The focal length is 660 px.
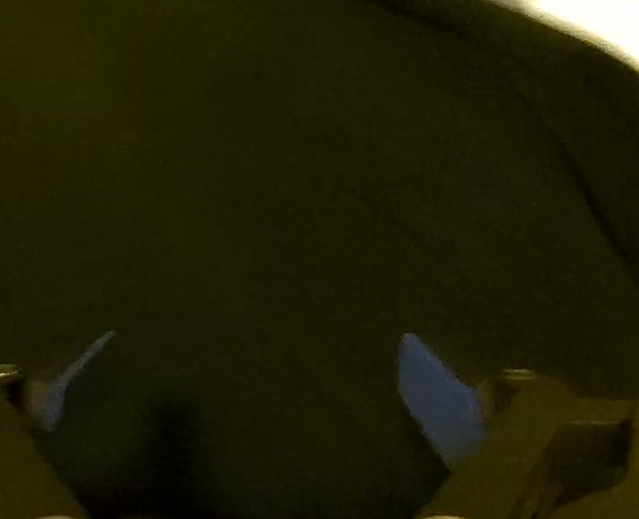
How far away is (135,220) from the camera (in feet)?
0.688

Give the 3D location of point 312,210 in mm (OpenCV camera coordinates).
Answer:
(-2, -16, 215)

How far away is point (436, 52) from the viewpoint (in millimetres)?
235

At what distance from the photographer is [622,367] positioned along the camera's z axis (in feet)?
0.659

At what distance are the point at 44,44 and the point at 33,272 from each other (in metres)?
0.096

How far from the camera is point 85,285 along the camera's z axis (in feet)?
0.661

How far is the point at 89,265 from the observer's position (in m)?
0.204

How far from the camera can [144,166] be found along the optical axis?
217mm

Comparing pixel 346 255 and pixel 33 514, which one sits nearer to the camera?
pixel 33 514

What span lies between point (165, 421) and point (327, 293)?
0.064 m

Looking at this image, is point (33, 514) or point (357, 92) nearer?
point (33, 514)

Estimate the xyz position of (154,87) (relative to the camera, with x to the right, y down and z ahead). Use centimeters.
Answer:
(-6.0, -6.2, 22.8)

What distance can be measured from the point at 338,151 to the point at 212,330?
74mm

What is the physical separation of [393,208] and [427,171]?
0.018 meters

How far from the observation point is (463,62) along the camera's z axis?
234mm

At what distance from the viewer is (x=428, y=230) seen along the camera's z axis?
0.215 m

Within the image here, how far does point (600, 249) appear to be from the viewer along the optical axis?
213mm

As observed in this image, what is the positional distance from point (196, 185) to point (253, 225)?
0.024 meters

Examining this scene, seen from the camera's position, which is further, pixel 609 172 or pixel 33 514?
pixel 609 172

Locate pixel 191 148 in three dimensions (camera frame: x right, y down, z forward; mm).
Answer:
(-44, -38, 221)

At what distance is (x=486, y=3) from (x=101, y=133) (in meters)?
0.153
